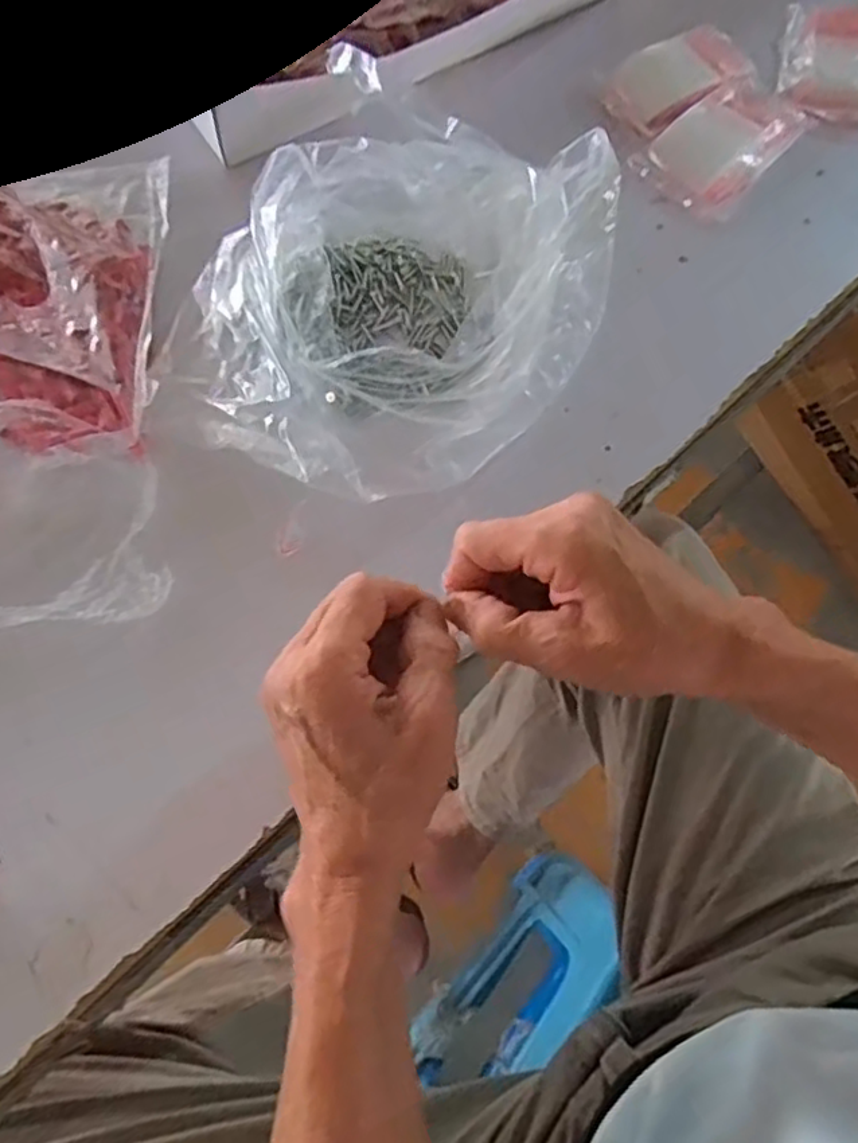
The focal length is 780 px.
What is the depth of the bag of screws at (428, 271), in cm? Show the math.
Opposite edges: (458, 118), (336, 489)
True span ≈ 22.8 cm
Span in the image = √((458 - 336)² + (489 - 118)²) = 391 px
Depth = focal length · true span / span in the image = 780 · 22.8 / 391 = 45.5 cm
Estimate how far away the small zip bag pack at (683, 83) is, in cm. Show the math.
Opposite edges: (610, 115), (734, 42)
True span ≈ 10.0 cm
Span in the image = √((734 - 610)² + (115 - 42)²) = 144 px
Depth = focal length · true span / span in the image = 780 · 10.0 / 144 = 54.2 cm
